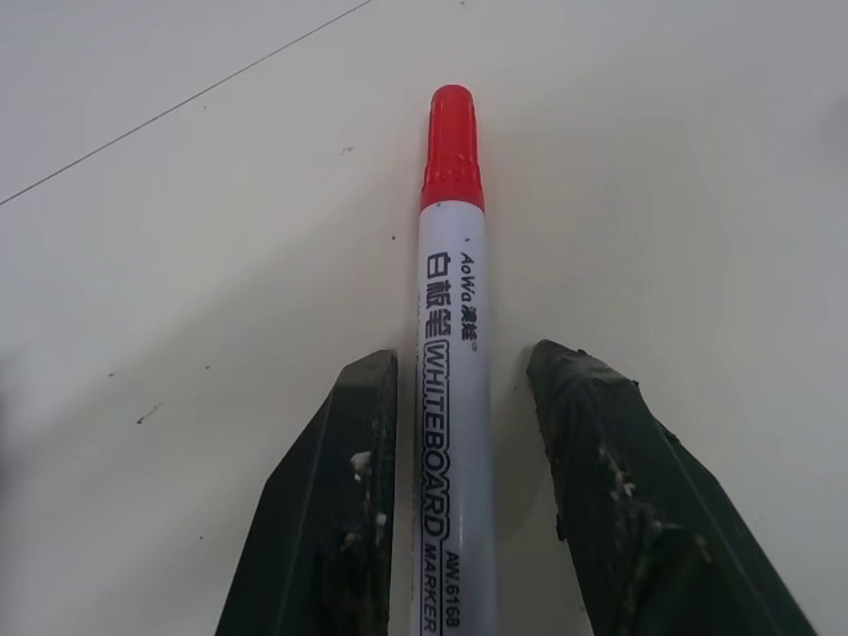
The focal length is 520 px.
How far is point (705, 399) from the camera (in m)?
0.097
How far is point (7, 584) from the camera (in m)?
0.098
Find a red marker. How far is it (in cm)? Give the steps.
Position in the image: (455, 346)
Endpoints: (416, 360), (488, 360)
Apparent size = 488 - 416 = 72 px
Real size ≈ 1.3 cm
Depth = focal length × real size / apparent size = 520 × 1.3 / 72 = 9.4 cm
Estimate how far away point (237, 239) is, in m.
0.122
